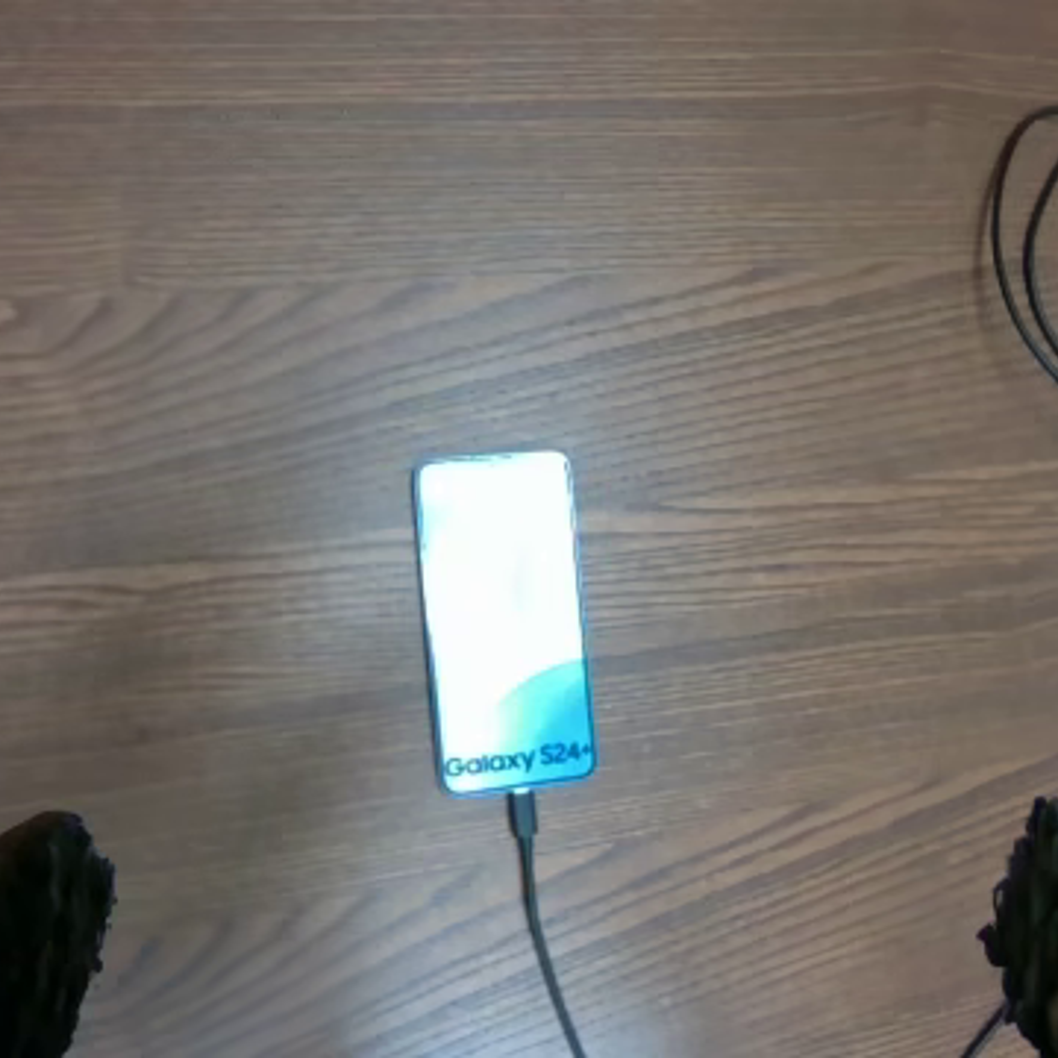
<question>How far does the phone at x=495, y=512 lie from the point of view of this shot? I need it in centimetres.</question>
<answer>45.6 cm</answer>
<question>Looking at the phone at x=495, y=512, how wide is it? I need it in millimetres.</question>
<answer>73 mm</answer>
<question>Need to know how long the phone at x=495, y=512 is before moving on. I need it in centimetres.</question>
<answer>15.5 cm</answer>
